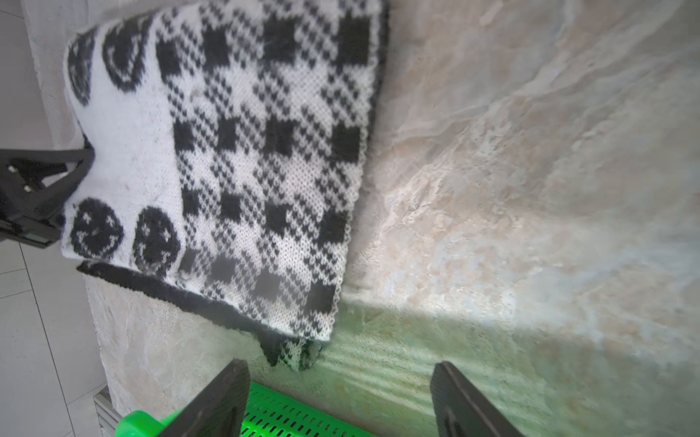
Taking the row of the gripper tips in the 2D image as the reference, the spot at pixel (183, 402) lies below it.
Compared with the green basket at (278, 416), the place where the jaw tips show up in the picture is higher.
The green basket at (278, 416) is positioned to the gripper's left.
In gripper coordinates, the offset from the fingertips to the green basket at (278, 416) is 59 mm left, 154 mm down and 62 mm forward.
